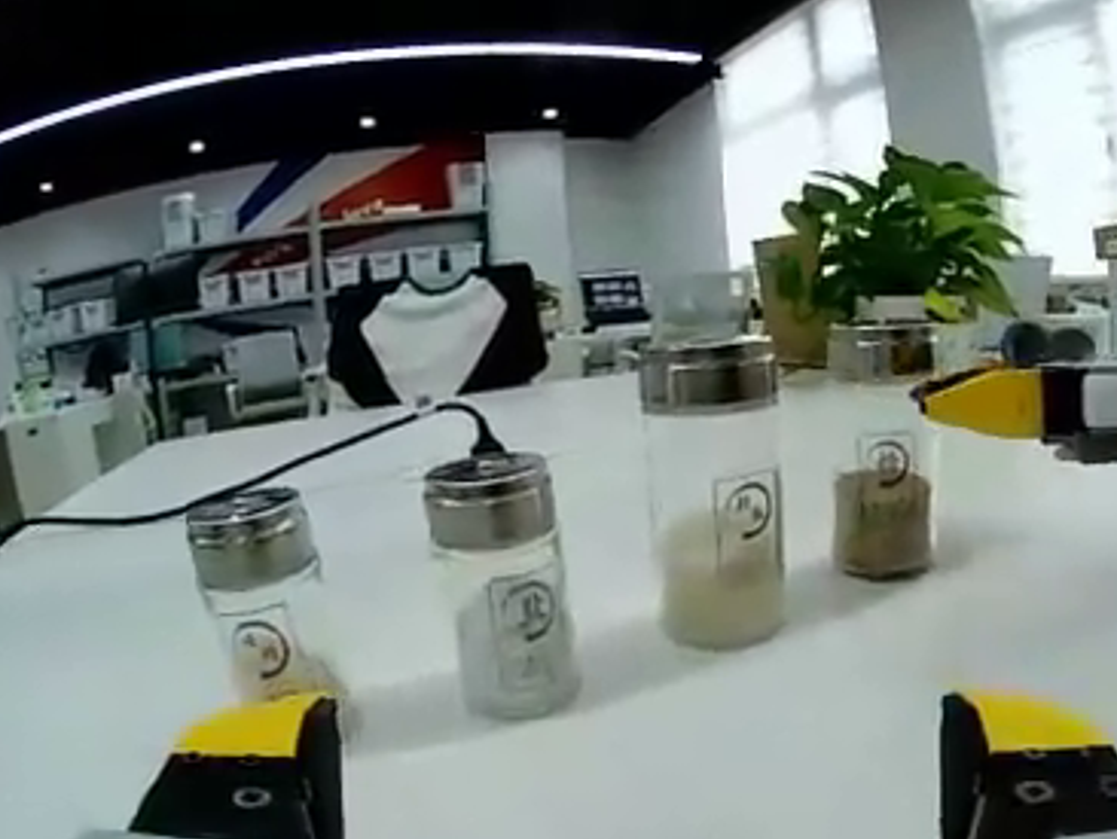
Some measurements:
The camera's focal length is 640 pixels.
Query: In 'from the camera, the jar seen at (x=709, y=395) is on the ___ of the seasoning bottle seen at (x=886, y=450)', which option is incorrect, left or right?
Result: right
Query: Nudge the jar a little rightward in the picture: are the seasoning bottle seen at (x=886, y=450) and the jar then closer together or further apart?
Result: closer together
